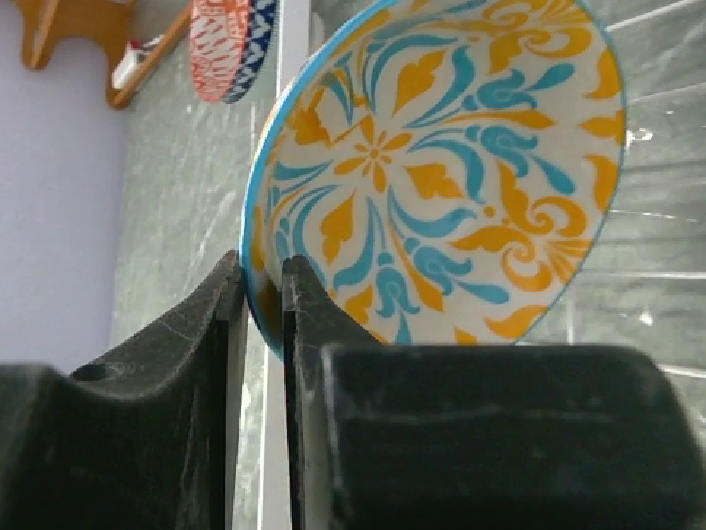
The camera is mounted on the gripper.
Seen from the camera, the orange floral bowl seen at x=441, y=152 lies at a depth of 18 cm.
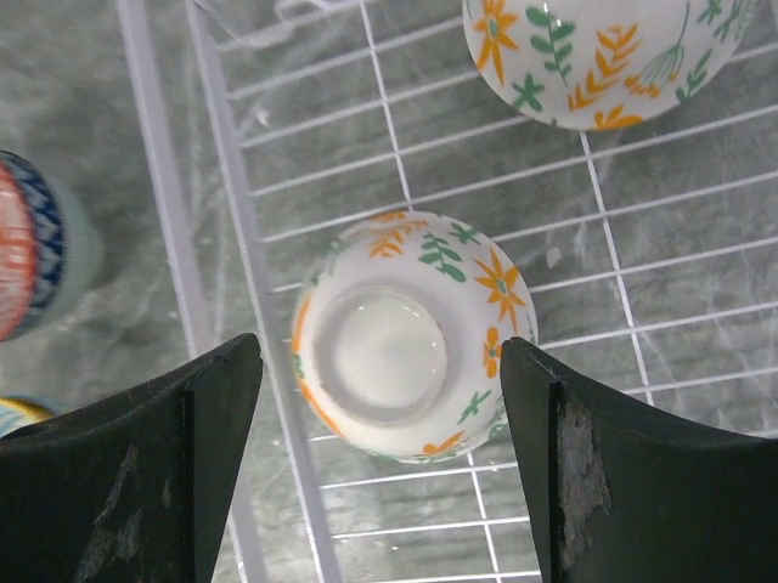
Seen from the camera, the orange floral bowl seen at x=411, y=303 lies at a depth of 18 cm.
